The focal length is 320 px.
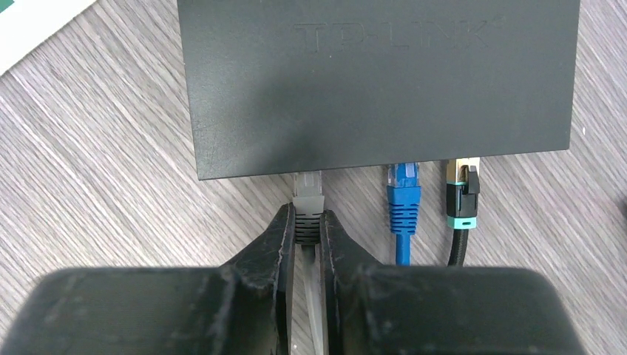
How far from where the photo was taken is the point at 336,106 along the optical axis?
12.4 centimetres

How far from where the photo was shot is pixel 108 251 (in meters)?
0.145

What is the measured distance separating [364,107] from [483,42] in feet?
0.181

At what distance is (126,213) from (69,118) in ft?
0.162

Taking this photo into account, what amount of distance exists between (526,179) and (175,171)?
17.5 cm

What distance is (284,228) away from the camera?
112 mm

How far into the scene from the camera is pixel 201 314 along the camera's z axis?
34mm

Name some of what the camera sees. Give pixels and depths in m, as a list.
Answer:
- blue plug (404, 196): 0.142 m
- black plug (461, 200): 0.145 m
- switch (377, 81): 0.125 m

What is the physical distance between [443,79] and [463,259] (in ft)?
0.275

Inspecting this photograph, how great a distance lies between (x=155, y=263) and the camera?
147 mm

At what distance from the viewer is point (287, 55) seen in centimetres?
11.8

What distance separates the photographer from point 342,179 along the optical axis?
15.5cm

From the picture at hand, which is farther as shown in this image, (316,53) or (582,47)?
(582,47)

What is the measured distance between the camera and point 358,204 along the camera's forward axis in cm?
15.6

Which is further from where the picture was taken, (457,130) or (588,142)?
(588,142)

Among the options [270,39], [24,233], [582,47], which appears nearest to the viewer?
[270,39]

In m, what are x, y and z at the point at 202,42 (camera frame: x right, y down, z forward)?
(-0.040, -0.048, 0.112)

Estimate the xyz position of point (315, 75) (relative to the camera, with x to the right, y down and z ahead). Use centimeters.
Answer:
(0.0, -3.9, 12.2)
